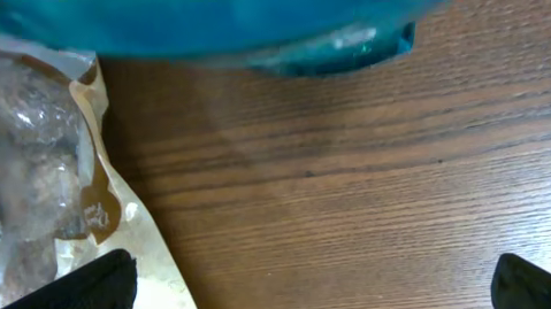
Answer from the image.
Q: gripper to the packet: go left or go right?
A: left
Q: Along the approach vector, what's the offset from the TCP to the packet (centimetres)? Just the number.
A: 6.8
